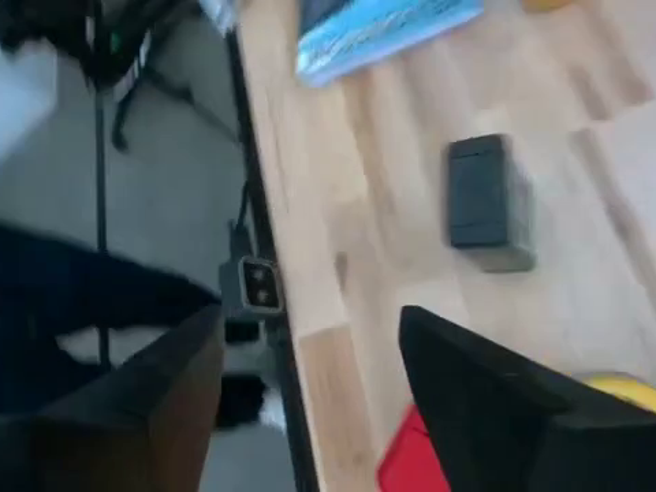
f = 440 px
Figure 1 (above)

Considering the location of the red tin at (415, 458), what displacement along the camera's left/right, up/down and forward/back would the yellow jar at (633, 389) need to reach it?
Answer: Left: 5.6 cm, down: 5.2 cm, forward: 6.0 cm.
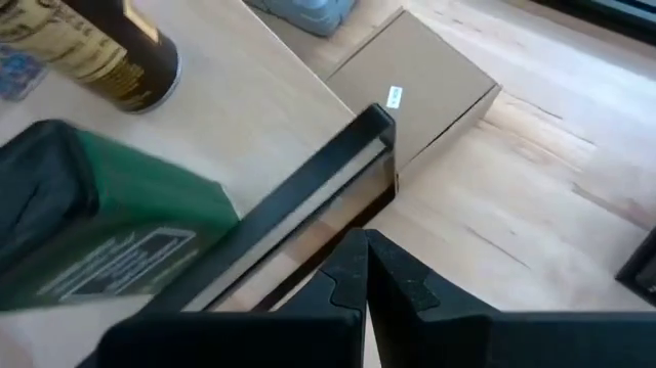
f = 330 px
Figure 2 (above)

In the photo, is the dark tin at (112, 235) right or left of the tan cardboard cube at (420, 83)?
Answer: Left.
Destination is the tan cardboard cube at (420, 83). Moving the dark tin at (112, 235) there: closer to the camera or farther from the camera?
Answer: Farther.
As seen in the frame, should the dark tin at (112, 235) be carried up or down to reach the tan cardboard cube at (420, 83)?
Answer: Up.
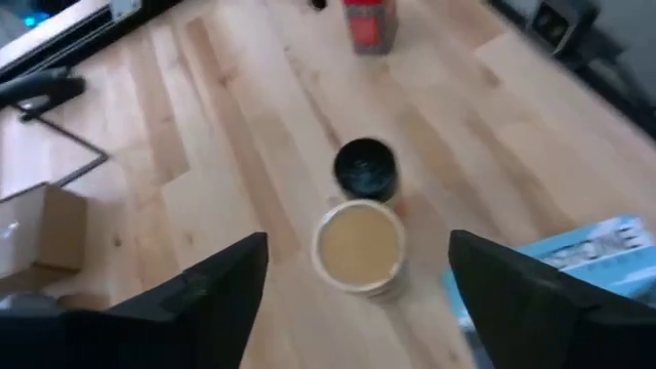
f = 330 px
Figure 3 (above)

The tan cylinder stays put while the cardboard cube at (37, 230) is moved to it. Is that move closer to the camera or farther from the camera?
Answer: Closer.
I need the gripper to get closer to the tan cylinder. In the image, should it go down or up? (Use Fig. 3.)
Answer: Down.
